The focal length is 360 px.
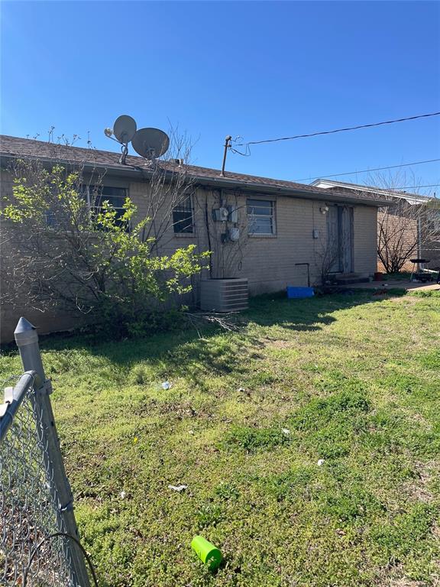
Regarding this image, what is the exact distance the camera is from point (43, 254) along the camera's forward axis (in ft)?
18.9

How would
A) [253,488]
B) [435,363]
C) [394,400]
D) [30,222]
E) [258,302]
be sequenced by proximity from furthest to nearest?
[258,302], [30,222], [435,363], [394,400], [253,488]

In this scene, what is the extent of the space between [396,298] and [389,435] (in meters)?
7.77

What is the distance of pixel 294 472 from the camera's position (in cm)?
258

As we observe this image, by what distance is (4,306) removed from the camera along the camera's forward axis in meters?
6.55

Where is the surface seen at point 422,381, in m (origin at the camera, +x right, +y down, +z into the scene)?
(2.27, 0.98, 4.06)

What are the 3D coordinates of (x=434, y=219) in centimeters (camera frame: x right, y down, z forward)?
(1004, -346, 1703)

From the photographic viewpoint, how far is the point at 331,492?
237 cm

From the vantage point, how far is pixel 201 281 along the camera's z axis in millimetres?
8836

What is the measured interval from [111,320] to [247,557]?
4834mm

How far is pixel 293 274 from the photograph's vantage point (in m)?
12.1

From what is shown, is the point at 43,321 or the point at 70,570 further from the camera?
the point at 43,321

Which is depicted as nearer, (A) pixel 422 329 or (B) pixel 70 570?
(B) pixel 70 570

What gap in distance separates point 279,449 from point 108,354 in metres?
3.37

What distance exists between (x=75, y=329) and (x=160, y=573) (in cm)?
556

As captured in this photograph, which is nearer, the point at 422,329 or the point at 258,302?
the point at 422,329

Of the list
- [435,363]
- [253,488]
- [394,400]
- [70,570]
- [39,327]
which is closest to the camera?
[70,570]

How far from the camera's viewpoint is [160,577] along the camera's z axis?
5.97 feet

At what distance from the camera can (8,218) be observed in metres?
5.99

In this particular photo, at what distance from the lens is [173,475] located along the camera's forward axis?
2.60 meters

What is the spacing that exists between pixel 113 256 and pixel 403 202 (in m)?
16.2

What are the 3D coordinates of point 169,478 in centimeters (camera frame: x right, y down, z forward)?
(-36, 131, 257)

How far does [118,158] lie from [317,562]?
9247 millimetres
